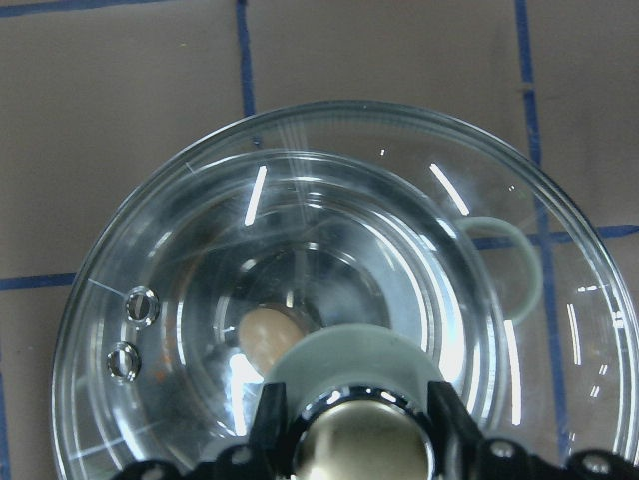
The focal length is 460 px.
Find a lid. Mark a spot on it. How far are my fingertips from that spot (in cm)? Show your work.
Where the fingertips would meet: pixel (355, 407), depth ≈ 16.0 cm
Lid: pixel (307, 219), depth ≈ 27.5 cm
Ahead = object depth - fingertip depth = 27.5 - 16.0 = 11.5 cm
Right of the fingertips ≈ -2.0 cm
Down from the fingertips ≈ -7.0 cm
Total distance = sqrt(ahead^2 + right^2 + down^2) = sqrt(11.5^2 + (-2.0)^2 + (-7.0)^2) = 13.6 cm
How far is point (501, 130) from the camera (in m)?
0.40
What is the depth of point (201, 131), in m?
0.40
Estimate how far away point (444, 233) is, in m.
0.27
